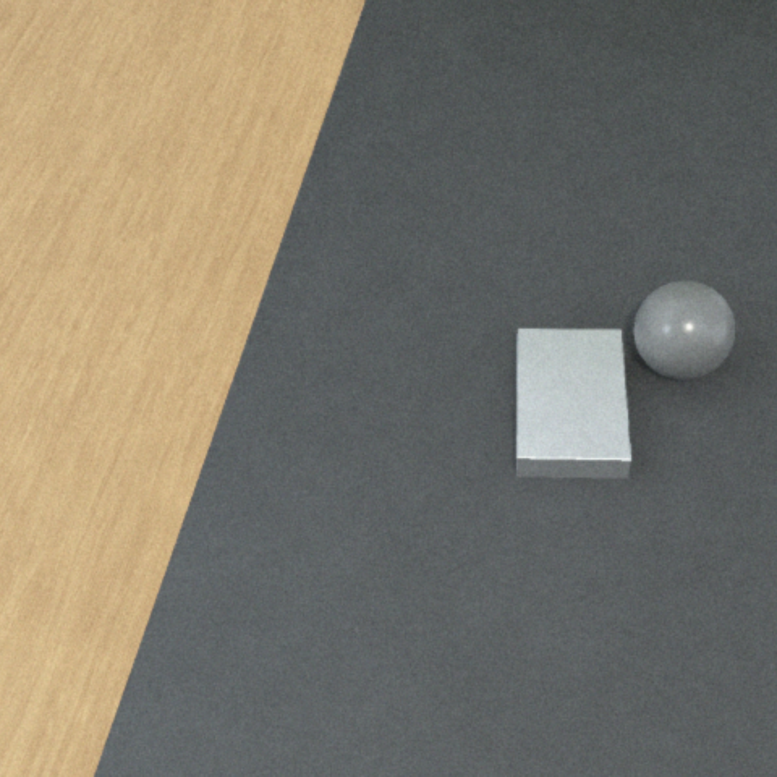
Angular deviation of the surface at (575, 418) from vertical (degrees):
90°
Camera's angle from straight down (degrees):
37°
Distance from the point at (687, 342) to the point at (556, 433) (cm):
10 centimetres
